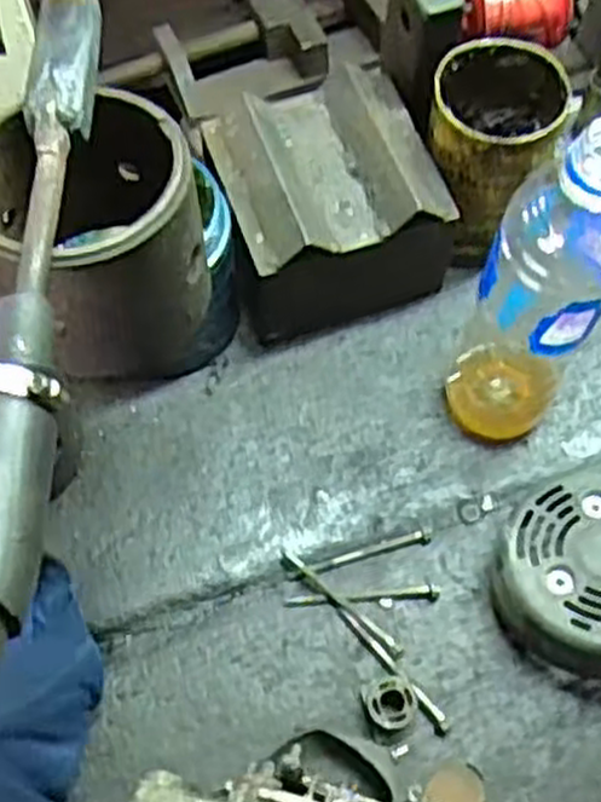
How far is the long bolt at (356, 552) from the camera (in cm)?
52.4
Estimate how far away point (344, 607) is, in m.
0.509
